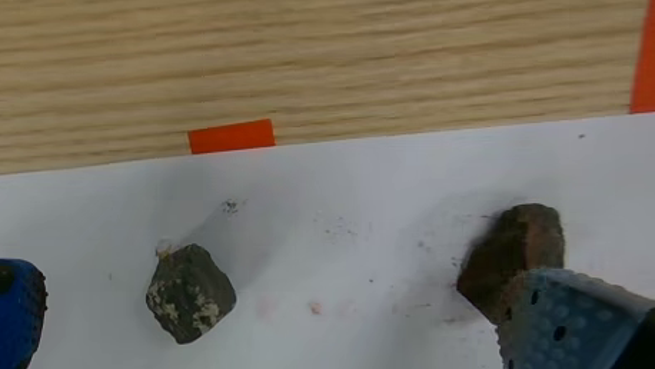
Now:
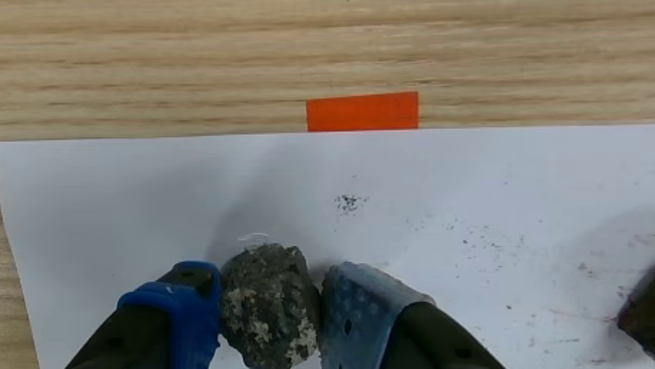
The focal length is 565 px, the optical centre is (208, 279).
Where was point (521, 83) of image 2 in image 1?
[345, 107]
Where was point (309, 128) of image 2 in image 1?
[192, 151]
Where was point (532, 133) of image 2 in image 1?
[361, 143]
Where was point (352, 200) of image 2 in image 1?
[233, 205]
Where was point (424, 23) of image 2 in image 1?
[265, 68]
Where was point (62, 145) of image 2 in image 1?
[5, 178]
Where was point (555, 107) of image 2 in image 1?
[374, 123]
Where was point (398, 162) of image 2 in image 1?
[263, 172]
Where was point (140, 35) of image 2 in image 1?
[57, 91]
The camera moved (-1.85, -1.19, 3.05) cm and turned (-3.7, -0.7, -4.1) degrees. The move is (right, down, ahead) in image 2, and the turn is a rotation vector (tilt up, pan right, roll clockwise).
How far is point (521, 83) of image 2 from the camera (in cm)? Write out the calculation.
In image 1: (345, 107)
Lens distortion: small
Without the rotation = (345, 107) rotated by (3.7, 0.7, 4.1) degrees = (369, 77)
Disparity in x = 369 − 521 = -152 px
Pixels from centre = 369 − 208 = 161 px
Depth = (focal length × move right − pixels from centre × move ahead) ÷ disparity = (565 × (-1.85) − 161 × 3.05) ÷ (-152) = (-1045.25 − 491.05) ÷ (-152) = -1536.3 ÷ (-152) = 10.1 cm
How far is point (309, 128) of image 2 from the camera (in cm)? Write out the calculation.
In image 1: (192, 151)
Lens distortion: small
Without the rotation = (192, 151) rotated by (3.7, 0.7, 4.1) degrees = (209, 111)
Disparity in x = 209 − 309 = -100 px
Pixels from centre = 209 − 208 = 1 px
Depth = (focal length × move right − pixels from centre × move ahead) ÷ disparity = (565 × (-1.85) − 1 × 3.05) ÷ (-100) = (-1045.25 − 3.05) ÷ (-100) = -1048.3 ÷ (-100) = 10.5 cm
